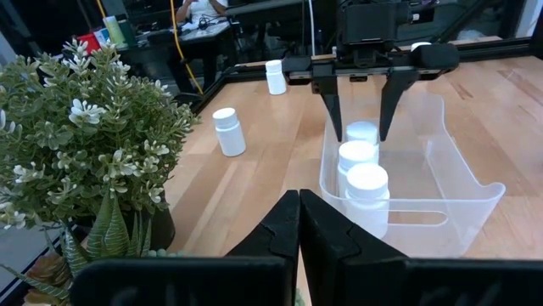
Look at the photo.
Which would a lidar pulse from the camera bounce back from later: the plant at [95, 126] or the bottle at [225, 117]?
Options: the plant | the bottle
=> the bottle
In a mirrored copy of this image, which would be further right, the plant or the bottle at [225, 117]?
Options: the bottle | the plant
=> the plant
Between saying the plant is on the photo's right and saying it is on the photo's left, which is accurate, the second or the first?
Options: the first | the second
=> the second
